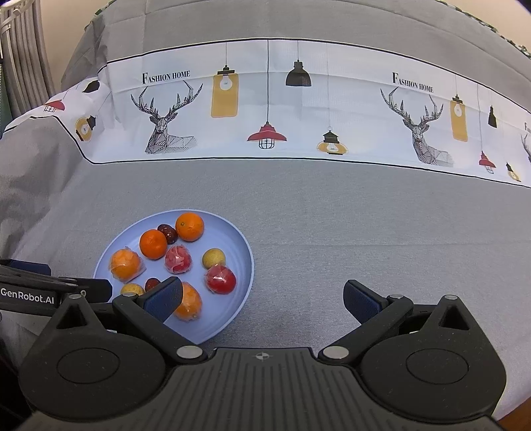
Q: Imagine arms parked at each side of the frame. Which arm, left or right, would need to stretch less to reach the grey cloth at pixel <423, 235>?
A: Right
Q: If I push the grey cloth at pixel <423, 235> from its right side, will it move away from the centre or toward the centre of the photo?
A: Toward the centre
